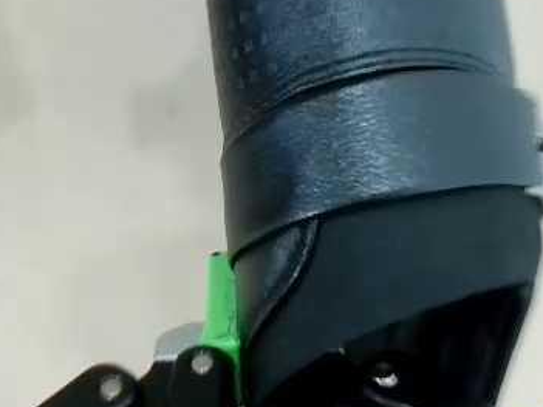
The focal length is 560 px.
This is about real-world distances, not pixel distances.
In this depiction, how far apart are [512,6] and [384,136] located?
0.242 meters

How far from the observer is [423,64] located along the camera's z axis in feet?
0.317

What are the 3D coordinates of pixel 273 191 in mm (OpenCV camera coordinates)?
(0, -2, 101)

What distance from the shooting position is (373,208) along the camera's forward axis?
0.093m

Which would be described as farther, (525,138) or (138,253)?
(138,253)

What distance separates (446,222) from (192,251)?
24.8 centimetres

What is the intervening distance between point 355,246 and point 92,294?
277 millimetres

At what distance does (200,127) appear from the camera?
0.977 feet

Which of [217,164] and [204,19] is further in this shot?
[217,164]

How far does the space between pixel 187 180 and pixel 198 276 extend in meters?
0.062

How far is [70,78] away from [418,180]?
239 mm

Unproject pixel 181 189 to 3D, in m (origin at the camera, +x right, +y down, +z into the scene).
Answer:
(-0.050, -0.008, 0.311)

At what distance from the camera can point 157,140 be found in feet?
0.980

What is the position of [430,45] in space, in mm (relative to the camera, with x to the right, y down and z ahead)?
(30, -29, 98)

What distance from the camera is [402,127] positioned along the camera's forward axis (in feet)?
0.307

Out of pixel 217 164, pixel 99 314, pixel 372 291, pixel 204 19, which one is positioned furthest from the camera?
pixel 99 314

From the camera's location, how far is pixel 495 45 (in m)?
0.108

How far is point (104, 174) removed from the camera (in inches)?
11.97

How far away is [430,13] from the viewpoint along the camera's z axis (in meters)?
0.099

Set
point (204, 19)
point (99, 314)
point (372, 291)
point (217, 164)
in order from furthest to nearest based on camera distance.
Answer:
1. point (99, 314)
2. point (217, 164)
3. point (204, 19)
4. point (372, 291)

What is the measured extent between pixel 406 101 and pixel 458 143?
12 mm

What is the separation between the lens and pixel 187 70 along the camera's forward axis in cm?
28.5

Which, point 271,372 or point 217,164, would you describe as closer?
point 271,372
